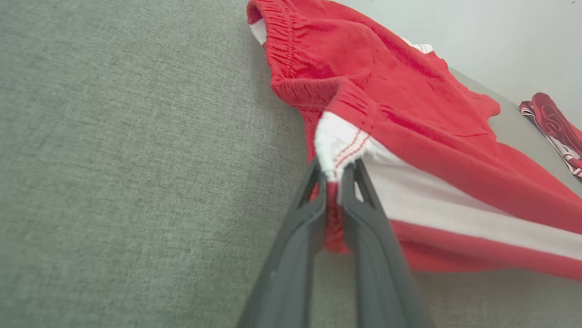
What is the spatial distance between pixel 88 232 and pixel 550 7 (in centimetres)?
83.6

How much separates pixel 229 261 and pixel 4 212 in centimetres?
8.0

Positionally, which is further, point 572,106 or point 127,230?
point 572,106

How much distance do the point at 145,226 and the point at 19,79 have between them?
0.282ft

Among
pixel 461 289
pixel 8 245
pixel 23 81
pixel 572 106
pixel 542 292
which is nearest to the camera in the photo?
pixel 8 245

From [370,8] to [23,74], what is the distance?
0.574 metres

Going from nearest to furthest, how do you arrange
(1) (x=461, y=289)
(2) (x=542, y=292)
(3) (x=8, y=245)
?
(3) (x=8, y=245)
(1) (x=461, y=289)
(2) (x=542, y=292)

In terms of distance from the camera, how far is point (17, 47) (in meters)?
0.144

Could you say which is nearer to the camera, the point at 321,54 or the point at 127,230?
the point at 127,230

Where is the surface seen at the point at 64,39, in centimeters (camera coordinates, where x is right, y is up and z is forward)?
(-11.3, 6.2, 15.6)

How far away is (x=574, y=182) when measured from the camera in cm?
35.3

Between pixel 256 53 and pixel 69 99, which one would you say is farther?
pixel 256 53

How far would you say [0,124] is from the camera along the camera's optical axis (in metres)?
0.125

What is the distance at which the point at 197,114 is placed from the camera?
6.45 inches

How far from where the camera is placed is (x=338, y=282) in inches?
5.72

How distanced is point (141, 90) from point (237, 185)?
6.9cm

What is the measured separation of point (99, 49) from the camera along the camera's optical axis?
162 millimetres

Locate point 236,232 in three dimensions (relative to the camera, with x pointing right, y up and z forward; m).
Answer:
(-0.024, -0.031, 0.140)

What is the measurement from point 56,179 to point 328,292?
12.2 cm

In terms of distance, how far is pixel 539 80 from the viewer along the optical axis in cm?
67.0

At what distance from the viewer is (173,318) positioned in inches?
4.51

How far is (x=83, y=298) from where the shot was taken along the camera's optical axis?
0.355ft

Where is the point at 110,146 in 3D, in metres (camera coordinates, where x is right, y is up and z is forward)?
(-0.077, 0.008, 0.137)
